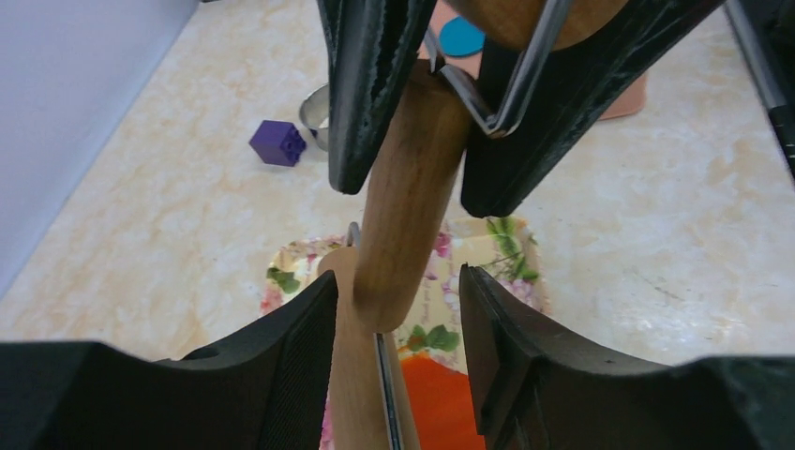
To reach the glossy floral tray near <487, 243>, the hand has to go right.
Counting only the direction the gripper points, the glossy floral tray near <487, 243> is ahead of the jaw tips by 110 mm.
